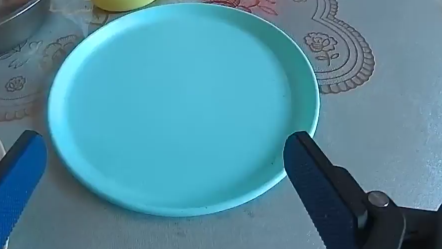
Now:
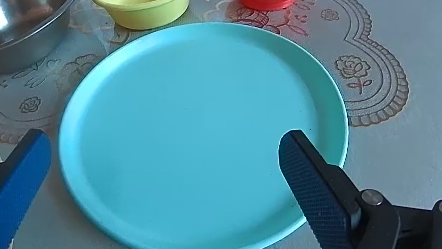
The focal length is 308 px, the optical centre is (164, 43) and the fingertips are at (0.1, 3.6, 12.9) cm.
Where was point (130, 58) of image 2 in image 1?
[111, 37]
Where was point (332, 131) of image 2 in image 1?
[305, 98]
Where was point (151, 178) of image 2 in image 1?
[138, 143]
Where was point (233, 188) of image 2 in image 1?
[216, 149]
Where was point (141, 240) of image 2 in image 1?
[132, 199]
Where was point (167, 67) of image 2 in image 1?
[146, 44]
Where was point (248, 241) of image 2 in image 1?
[233, 195]
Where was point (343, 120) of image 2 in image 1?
[314, 88]
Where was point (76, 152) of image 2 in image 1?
[64, 124]
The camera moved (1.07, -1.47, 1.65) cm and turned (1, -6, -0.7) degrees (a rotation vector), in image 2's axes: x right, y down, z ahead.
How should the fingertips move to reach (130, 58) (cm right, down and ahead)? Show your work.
Match in image 1: (111, 37)
Lens distortion: small
Without the rotation = (111, 37) rotated by (-1, 6, 0.7) degrees = (144, 42)
Disparity in y = 42 − 58 = -16 px
Pixels from centre = 42 − 43 = -1 px
Depth = (focal length × move down − pixels from centre × move ahead) ÷ disparity = (308 × (-1.47) − (-1) × 1.65) ÷ (-16) = (-452.76 − (-1.65)) ÷ (-16) = -451.11 ÷ (-16) = 28.2 cm
Right of the camera = (x − centre x) × depth ÷ focal length = (130 − 164) × 28.2 ÷ 308 = -3.1 cm
Down from the camera = (y − centre y) × depth ÷ focal length = (58 − 43) × 28.2 ÷ 308 = 1.4 cm
From the fingertips = (right, down, depth) − fingertips = (-3.1, 1.4, 28.2) − (0.1, 3.6, 12.9) = (-3.2, -2.2, 15.3) cm
Is that point where the fingertips would close? no
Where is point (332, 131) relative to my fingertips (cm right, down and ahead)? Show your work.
Match in image 1: (305, 98)
Lens distortion: too large to triangulate
Estimated depth ≈ 17.6 cm
Right of the camera ≈ 11.2 cm
Down from the camera ≈ 5.8 cm
From the fingertips = (right, down, depth) − fingertips = (11.2, 5.8, 17.6) − (0.1, 3.6, 12.9) = (11.1, 2.2, 4.7) cm
Is that point where the fingertips would close? no
